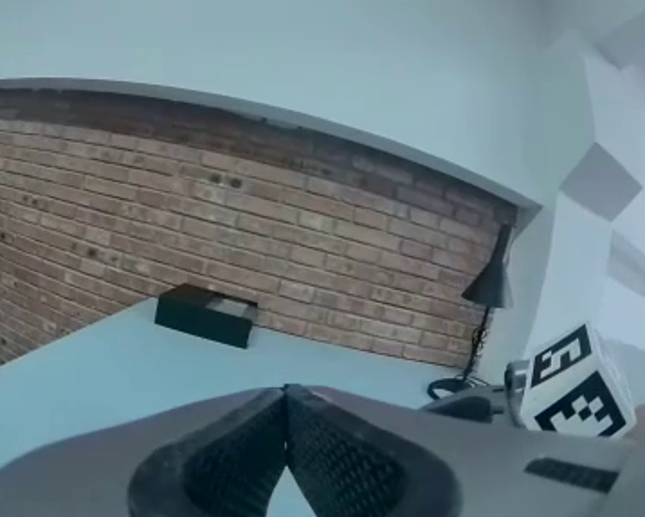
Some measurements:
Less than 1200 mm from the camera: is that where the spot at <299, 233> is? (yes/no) Yes.
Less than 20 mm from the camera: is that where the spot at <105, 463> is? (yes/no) No.
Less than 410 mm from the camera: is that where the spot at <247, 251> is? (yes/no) No.
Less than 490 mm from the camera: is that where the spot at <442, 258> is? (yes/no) No.
